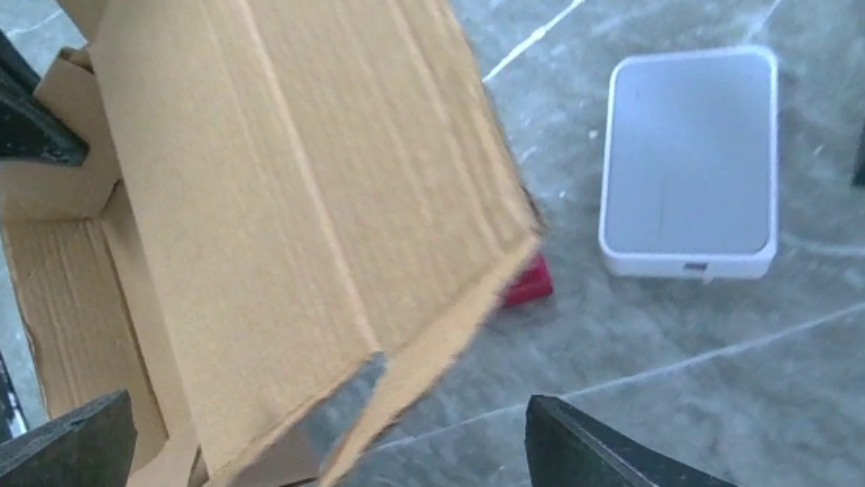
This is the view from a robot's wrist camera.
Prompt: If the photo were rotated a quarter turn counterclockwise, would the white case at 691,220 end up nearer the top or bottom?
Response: top

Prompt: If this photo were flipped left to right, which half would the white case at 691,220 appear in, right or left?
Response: left

